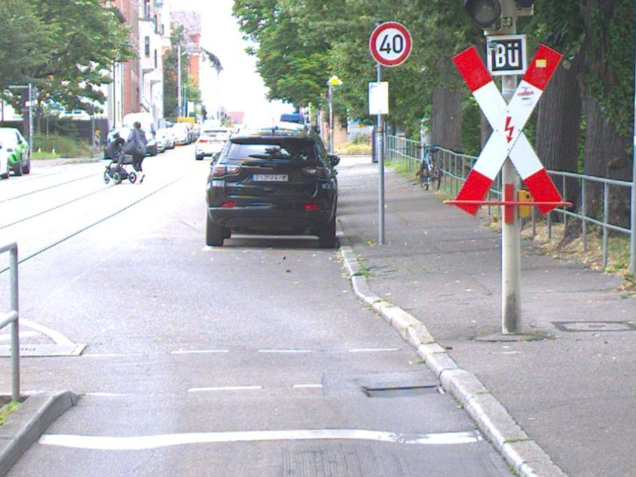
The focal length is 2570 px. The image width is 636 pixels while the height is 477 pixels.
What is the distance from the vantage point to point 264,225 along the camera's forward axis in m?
35.1

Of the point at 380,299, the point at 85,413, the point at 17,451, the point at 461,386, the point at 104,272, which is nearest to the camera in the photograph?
the point at 17,451

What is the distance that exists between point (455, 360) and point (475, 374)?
2.99ft

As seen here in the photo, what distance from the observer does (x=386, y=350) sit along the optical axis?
19427 mm

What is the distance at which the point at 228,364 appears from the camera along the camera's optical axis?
18.9 m

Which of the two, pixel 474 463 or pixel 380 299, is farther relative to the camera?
pixel 380 299

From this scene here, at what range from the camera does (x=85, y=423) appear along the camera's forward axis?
14735mm

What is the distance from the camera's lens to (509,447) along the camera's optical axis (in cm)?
1315

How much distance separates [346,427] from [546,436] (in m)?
1.52

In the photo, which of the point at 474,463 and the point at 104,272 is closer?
the point at 474,463

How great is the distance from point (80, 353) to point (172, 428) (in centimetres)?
538

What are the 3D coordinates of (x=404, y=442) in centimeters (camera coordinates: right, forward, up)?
(46, 1347, -106)

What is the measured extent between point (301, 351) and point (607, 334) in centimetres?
231

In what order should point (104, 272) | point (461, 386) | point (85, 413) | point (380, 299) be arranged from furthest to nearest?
point (104, 272)
point (380, 299)
point (461, 386)
point (85, 413)

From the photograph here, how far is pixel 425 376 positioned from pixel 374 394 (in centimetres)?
117

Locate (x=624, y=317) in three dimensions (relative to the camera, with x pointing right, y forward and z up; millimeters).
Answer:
(2467, 20691, -633)

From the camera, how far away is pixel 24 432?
13.6 m

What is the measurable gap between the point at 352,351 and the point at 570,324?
5.80 feet

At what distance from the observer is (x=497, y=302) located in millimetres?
22713

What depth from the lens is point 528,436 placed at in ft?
42.3

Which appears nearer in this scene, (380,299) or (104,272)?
(380,299)

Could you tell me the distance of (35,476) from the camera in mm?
11971

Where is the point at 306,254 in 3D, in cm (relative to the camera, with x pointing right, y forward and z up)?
(-16, 3340, -21)
